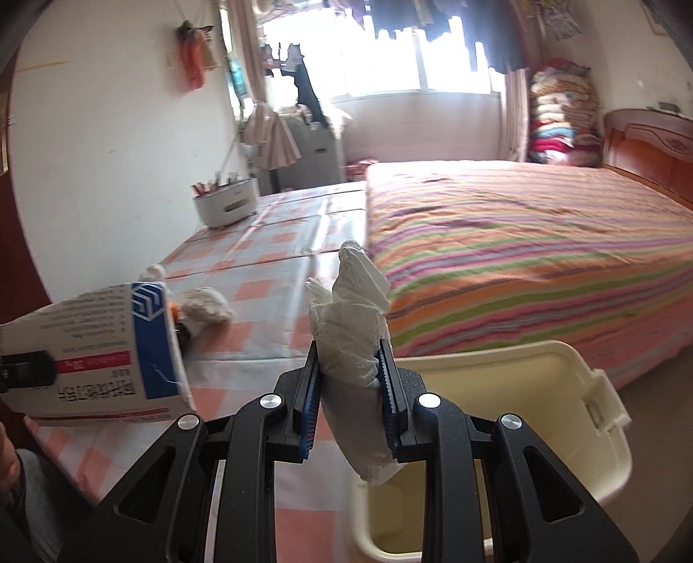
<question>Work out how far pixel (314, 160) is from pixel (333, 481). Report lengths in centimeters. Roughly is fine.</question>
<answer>223 centimeters</answer>
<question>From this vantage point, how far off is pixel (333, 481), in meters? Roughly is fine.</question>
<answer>0.15 meters</answer>
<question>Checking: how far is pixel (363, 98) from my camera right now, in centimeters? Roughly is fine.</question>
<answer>223 centimeters</answer>
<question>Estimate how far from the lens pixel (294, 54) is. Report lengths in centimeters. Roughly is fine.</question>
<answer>140 centimeters</answer>
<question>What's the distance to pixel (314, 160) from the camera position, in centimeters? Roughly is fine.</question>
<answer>206 centimeters</answer>
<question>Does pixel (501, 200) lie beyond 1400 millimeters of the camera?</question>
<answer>no</answer>
